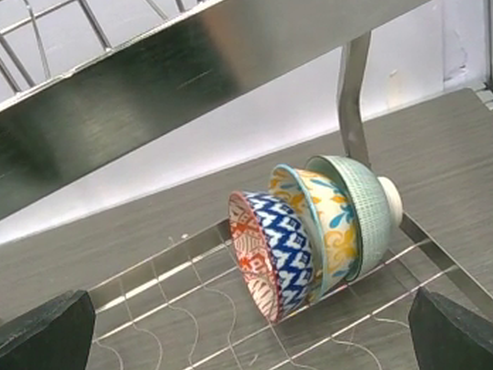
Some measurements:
The arm's lateral step to align the jaws with the cream floral bowl at column 313, row 196 is 4.6 cm right.
In camera coordinates, the cream floral bowl at column 313, row 196 has a depth of 43.2 cm.
